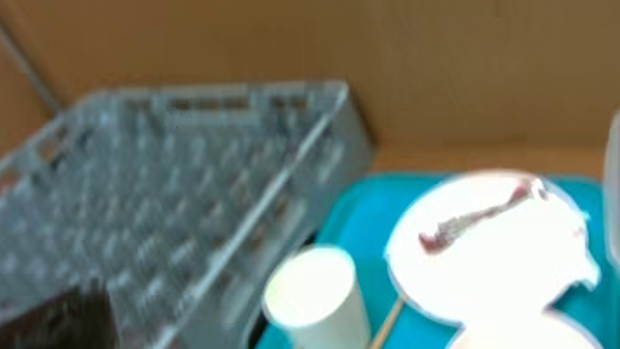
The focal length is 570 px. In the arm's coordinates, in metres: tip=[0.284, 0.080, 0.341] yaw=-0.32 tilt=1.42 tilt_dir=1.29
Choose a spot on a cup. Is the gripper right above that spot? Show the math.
Cup: at (311, 290)
Where the gripper would land: below the picture
Error right in the picture: about -0.137 m
Error up in the picture: about 0.244 m
Picture right, in the arm's axes = (cos(yaw), sin(yaw)) = (cos(-0.32), sin(-0.32)) = (0.949, -0.315)
Picture up, in the arm's axes = (-sin(yaw), cos(yaw)) = (0.315, 0.949)
Move = error right * picture right + error up * picture up = -0.137 * (0.949, -0.315) + 0.244 * (0.315, 0.949) = (-0.053, 0.275) m
Goal = tip + move = (0.284, 0.080) + (-0.053, 0.275) = (0.231, 0.355) m
Length of the move = sqrt((-0.053)^2 + 0.275^2) = 0.280 m
Lined up (within 0.02 m)? 0.280 >= 0.02, so no
